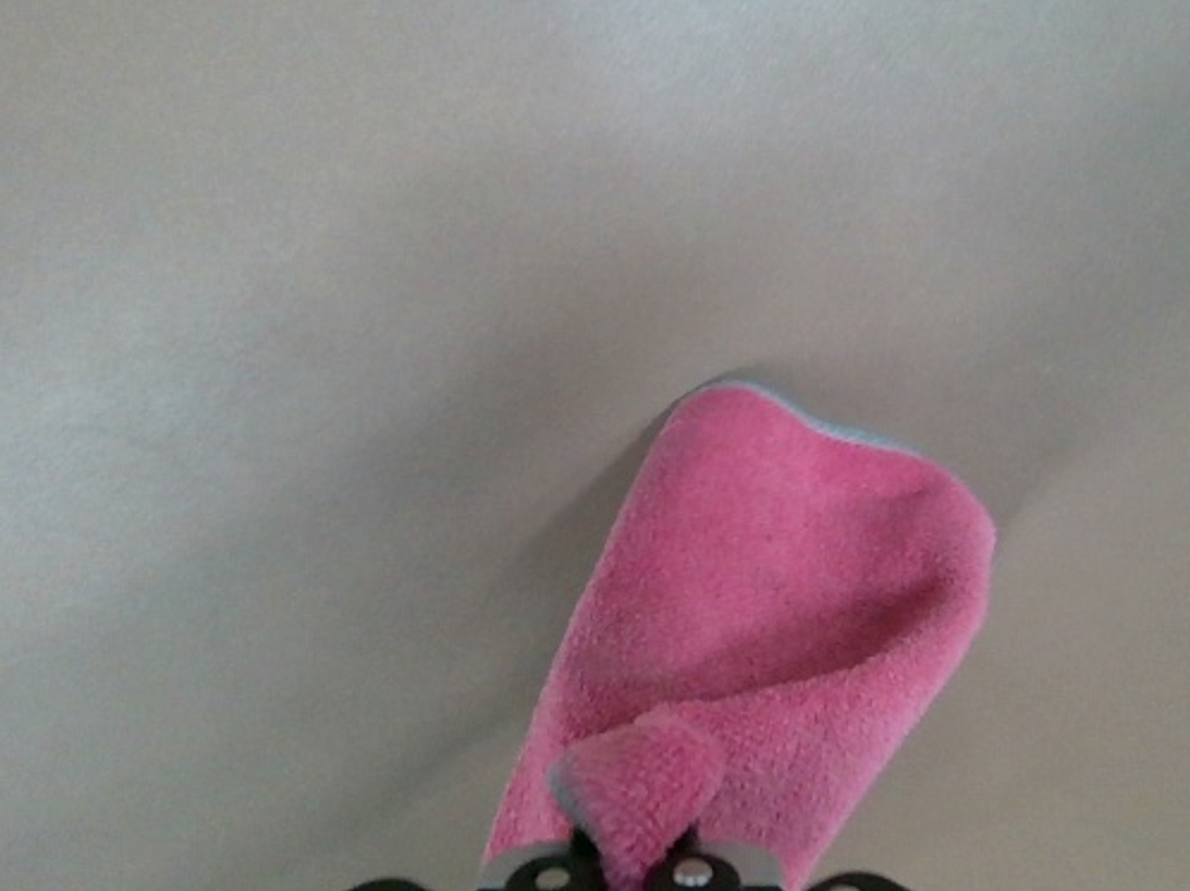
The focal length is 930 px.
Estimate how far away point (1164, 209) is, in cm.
26.5
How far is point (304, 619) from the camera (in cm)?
30.5
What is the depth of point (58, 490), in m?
0.287
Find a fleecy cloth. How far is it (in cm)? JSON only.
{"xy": [780, 610], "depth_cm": 20.7}
